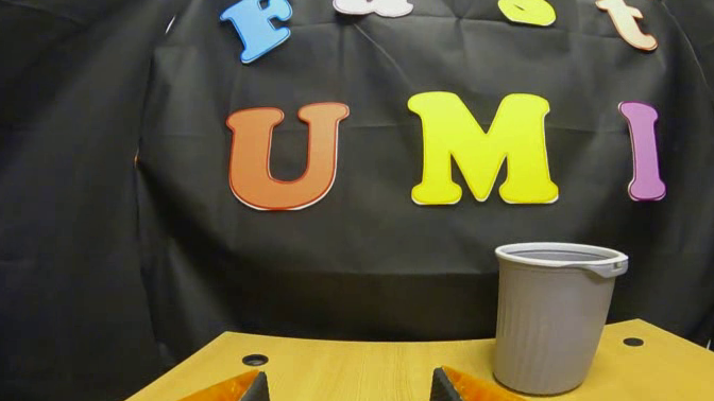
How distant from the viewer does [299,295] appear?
82.5cm

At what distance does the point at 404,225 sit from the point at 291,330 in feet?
1.44

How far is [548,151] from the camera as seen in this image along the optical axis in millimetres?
764

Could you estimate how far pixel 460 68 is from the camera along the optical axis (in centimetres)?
84.1

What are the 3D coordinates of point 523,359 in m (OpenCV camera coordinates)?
(0.259, 0.272, 0.425)

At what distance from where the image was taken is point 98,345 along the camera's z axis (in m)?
0.66

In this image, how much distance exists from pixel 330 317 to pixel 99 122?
95.0 centimetres

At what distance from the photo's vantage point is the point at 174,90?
952mm

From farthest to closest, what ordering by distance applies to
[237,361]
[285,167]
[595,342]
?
1. [285,167]
2. [237,361]
3. [595,342]

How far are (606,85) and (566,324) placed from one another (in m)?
0.81

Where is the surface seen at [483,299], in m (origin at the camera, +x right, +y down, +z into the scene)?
(0.310, 0.268, 0.751)

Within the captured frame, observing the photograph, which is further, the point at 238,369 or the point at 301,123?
the point at 301,123

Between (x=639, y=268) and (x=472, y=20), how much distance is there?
3.084 feet

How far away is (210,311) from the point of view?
890 mm

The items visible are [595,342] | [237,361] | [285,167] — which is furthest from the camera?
[285,167]

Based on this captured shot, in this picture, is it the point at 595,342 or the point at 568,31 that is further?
the point at 568,31

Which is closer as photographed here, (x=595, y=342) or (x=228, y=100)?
(x=595, y=342)

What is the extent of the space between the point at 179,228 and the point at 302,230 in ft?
1.30

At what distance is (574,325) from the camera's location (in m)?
0.40

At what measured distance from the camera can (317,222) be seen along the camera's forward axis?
84.2cm

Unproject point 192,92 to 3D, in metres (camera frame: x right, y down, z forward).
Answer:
(-0.520, -0.404, 0.951)

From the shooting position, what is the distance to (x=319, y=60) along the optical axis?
0.92m

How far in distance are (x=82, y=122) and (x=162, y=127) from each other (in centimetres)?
27.4
